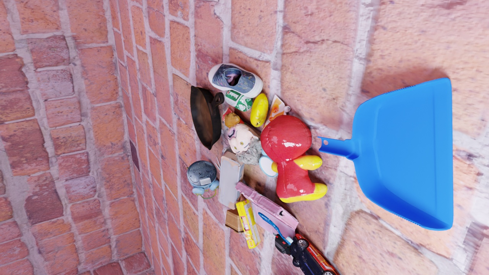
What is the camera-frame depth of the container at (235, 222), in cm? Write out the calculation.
Opposite edges: (229, 209), (237, 232)
True span parallel to the image plane: about 8.7 cm
Span in pixels = sqrt((237 - 229)^2 + (232 - 209)^2) = 24 px
Focal length: about 350 px
Depth = focal length * true span / span in pixels = 350 * 8.7 / 24 = 126.9 cm
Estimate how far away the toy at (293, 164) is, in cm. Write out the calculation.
Opposite edges: (280, 115), (306, 200)
True span parallel to the image plane: about 21.4 cm
Span in pixels = sqrt((306 - 280)^2 + (200 - 115)^2) = 89 px
Depth = focal length * true span / span in pixels = 350 * 21.4 / 89 = 84.2 cm
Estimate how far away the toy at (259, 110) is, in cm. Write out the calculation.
Opposite edges: (263, 93), (255, 127)
True span parallel to the image plane: about 9.6 cm
Span in pixels = sqrt((263 - 255)^2 + (127 - 93)^2) = 35 px
Depth = focal length * true span / span in pixels = 350 * 9.6 / 35 = 96.0 cm
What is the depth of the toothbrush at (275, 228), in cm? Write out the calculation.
Opposite edges: (258, 213), (291, 243)
True span parallel to the image plane: about 12.4 cm
Span in pixels = sqrt((291 - 258)^2 + (243 - 213)^2) = 45 px
Depth = focal length * true span / span in pixels = 350 * 12.4 / 45 = 96.4 cm
